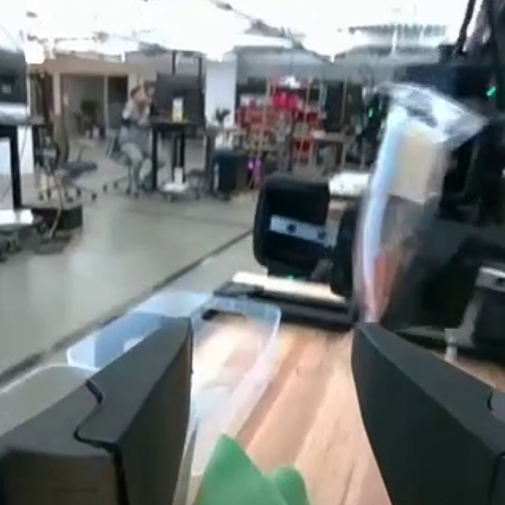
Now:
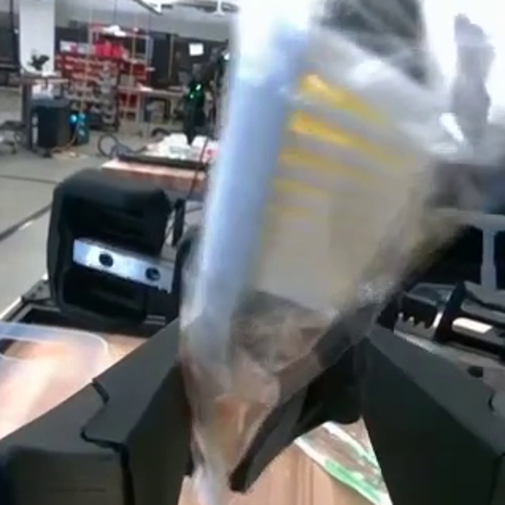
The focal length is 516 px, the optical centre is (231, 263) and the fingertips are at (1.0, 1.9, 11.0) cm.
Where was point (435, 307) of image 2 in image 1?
out of view
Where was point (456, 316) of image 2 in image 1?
out of view
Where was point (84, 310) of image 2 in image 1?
[279, 262]
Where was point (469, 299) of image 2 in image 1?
out of view
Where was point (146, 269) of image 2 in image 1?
[317, 232]
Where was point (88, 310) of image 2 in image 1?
[280, 262]
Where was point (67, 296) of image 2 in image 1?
[266, 255]
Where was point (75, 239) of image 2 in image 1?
[272, 215]
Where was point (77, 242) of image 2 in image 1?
[273, 218]
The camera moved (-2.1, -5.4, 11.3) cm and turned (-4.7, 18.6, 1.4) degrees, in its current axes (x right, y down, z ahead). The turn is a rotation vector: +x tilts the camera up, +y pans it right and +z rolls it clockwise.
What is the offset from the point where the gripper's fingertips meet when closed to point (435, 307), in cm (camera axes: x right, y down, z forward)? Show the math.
Same point in image 1: out of view, so can't triangulate
Estimated depth: about 18.5 cm
Right of the camera = (x - centre x) * depth / focal length = (435 - 231) * 18.5 / 516 = 7.3 cm
Down from the camera = (y - centre y) * depth / focal length = (307 - 263) * 18.5 / 516 = 1.6 cm
From the fingertips = (right, down, depth) - fingertips = (7.3, 1.6, 18.5) - (1.0, 1.9, 11.0) = (6.3, -0.3, 7.5) cm
Is that point where the fingertips would close? no
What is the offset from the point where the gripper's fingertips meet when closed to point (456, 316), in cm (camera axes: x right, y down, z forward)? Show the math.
Same point in image 1: out of view, so can't triangulate
Estimated depth: about 18.3 cm
Right of the camera = (x - centre x) * depth / focal length = (456 - 231) * 18.3 / 516 = 8.0 cm
Down from the camera = (y - centre y) * depth / focal length = (316 - 263) * 18.3 / 516 = 1.9 cm
From the fingertips = (right, down, depth) - fingertips = (8.0, 1.9, 18.3) - (1.0, 1.9, 11.0) = (7.0, 0.0, 7.3) cm
Is that point where the fingertips would close? no
